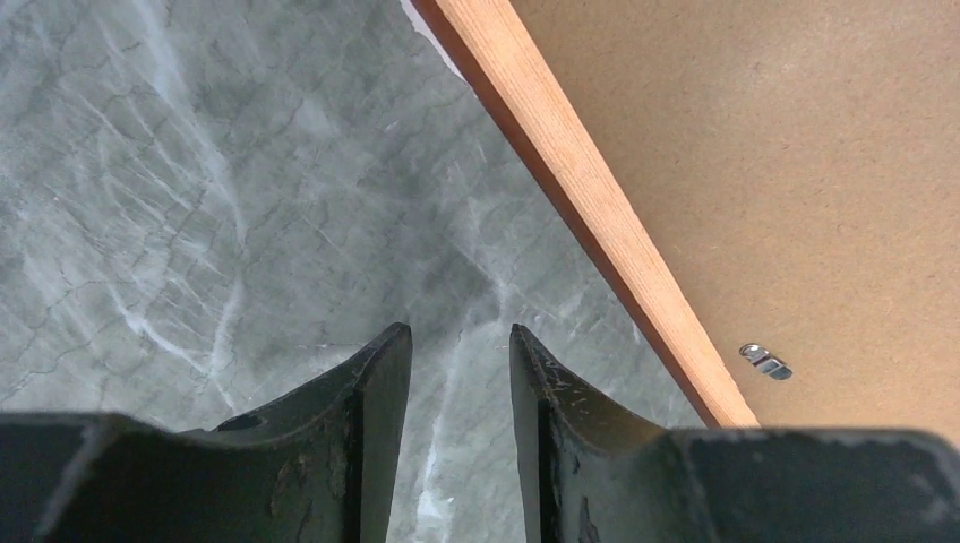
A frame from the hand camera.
**Question:** Check whether the metal turn clip seen at [765, 360] sits less than 30 centimetres away from the jaw tips.
**Answer:** Yep.

